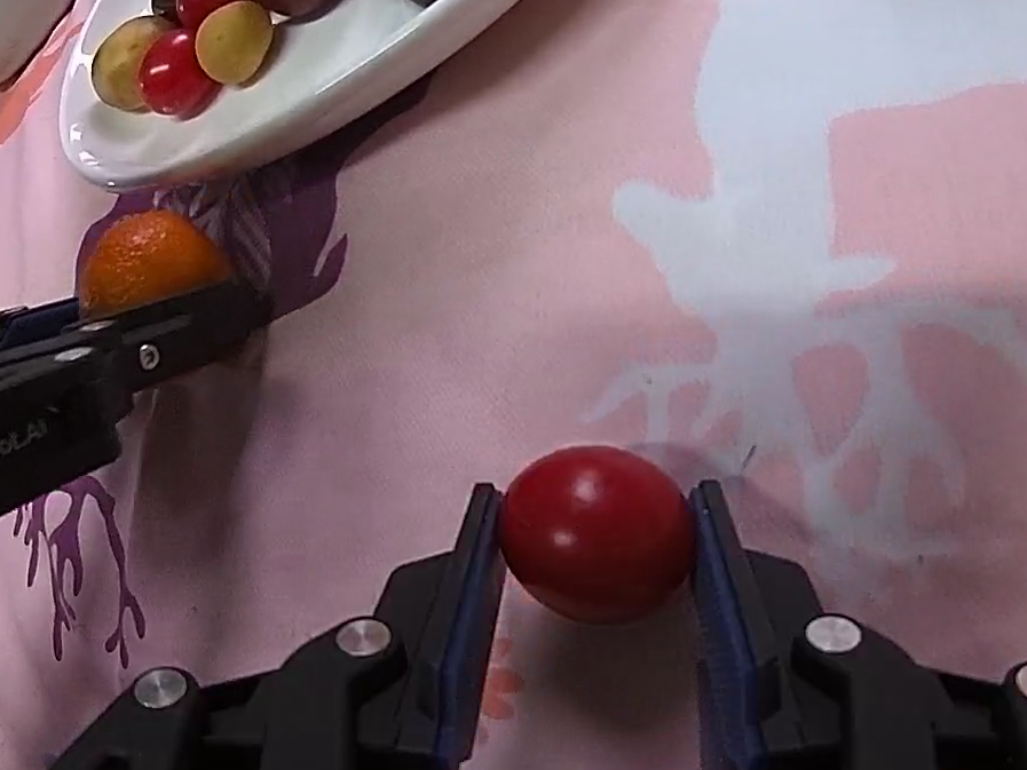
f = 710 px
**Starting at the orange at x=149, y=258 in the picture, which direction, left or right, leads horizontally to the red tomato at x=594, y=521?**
right

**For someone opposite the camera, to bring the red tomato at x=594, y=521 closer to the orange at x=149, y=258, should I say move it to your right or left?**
right

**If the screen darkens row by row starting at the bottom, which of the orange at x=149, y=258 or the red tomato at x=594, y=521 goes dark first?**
the red tomato

